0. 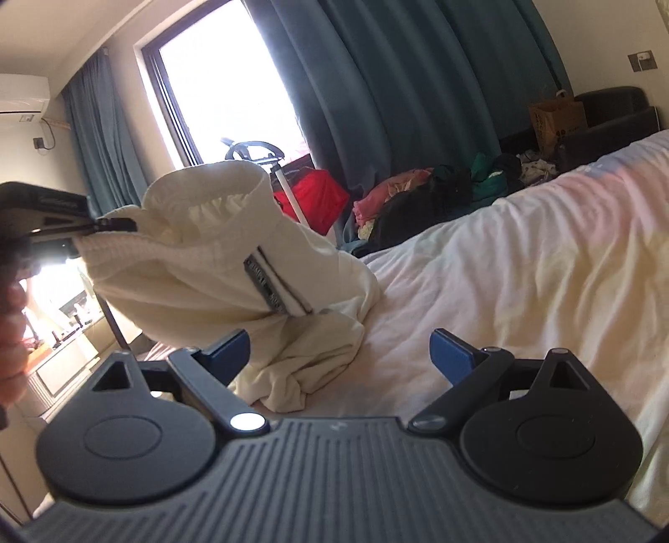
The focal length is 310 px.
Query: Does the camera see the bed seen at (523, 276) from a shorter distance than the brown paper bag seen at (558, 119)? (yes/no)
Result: yes
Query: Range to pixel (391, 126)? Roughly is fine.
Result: 1428 mm
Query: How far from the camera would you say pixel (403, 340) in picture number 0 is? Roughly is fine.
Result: 343 mm
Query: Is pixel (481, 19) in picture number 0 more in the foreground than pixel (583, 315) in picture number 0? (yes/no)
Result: no
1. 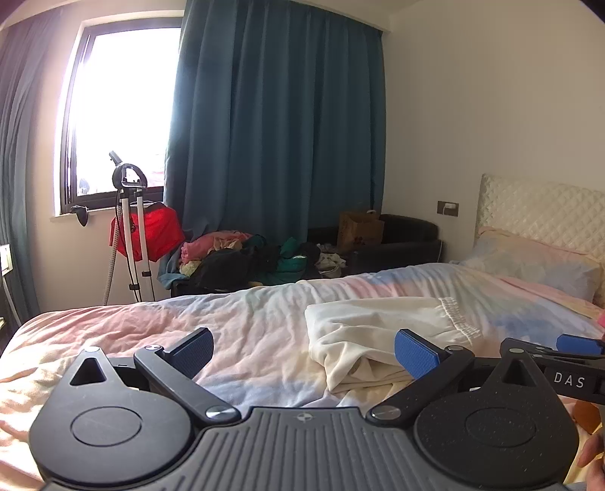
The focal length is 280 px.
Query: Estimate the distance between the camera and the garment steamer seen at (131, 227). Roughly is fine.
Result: 1096 mm
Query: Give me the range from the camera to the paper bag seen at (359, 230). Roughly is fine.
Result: 1811 mm
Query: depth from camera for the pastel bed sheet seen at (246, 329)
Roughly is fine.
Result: 655 mm
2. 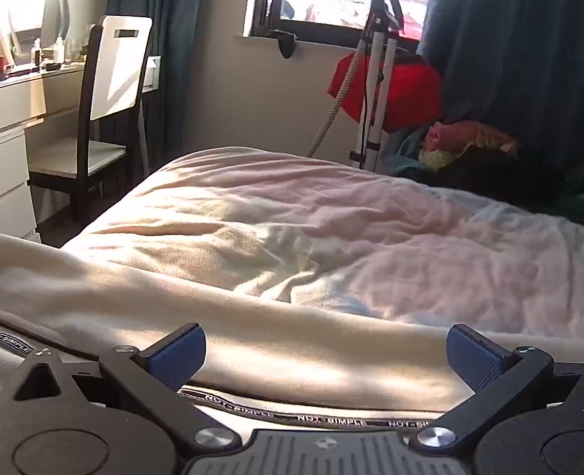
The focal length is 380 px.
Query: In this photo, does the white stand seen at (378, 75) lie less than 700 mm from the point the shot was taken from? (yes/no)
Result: no
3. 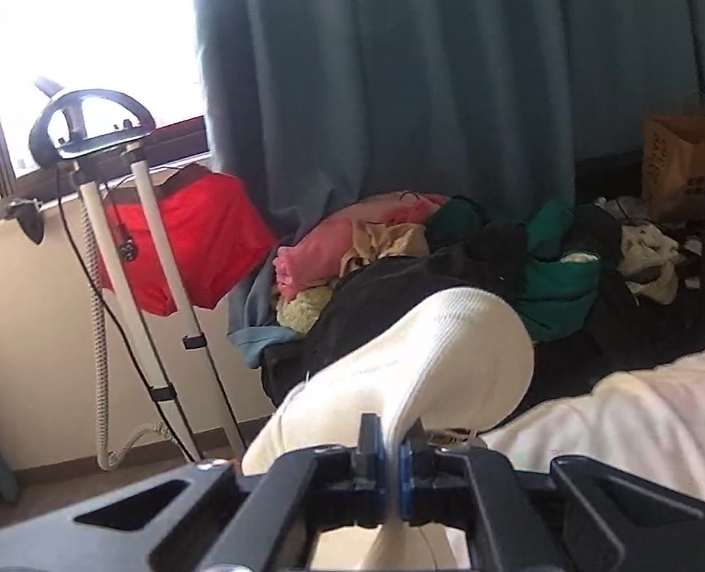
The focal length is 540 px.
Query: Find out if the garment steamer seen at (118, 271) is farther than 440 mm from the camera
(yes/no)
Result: yes
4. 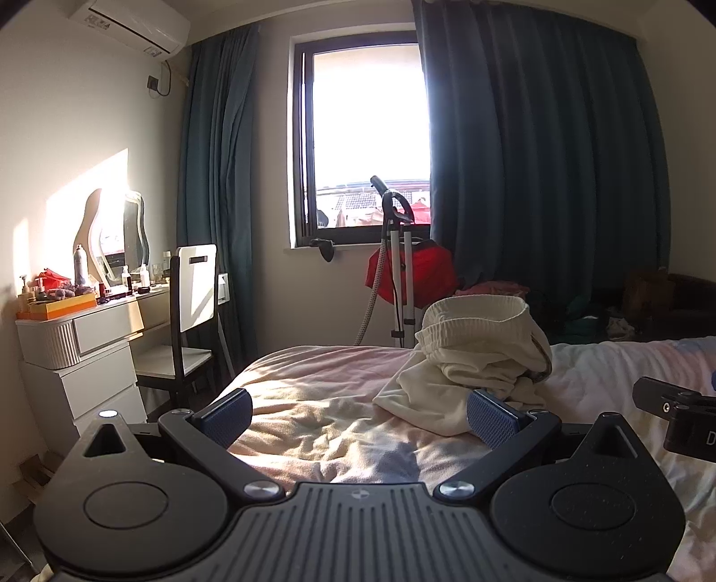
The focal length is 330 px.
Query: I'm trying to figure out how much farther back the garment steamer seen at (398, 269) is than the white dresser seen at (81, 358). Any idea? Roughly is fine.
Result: 445 mm
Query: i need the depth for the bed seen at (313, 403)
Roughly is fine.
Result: 549 mm
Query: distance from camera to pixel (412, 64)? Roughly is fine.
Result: 1613 mm
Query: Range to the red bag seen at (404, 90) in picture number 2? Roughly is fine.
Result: 1199 mm
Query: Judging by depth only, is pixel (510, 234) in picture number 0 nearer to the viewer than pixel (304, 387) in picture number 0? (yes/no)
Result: no
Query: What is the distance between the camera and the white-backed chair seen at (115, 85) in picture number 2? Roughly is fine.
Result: 1160 mm
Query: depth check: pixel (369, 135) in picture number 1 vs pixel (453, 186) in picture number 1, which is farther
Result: pixel (369, 135) in picture number 1
